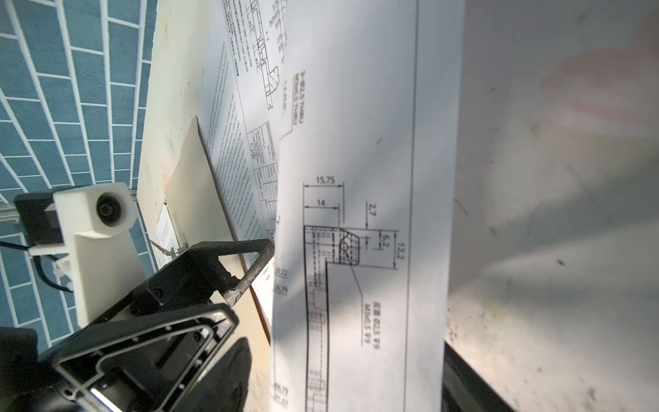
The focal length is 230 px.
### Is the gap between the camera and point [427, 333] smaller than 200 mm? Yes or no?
yes

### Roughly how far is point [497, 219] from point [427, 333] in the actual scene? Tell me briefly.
Best guess: 53 mm.

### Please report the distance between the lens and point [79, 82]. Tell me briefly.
387 mm from the camera.

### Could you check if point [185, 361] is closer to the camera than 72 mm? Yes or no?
no

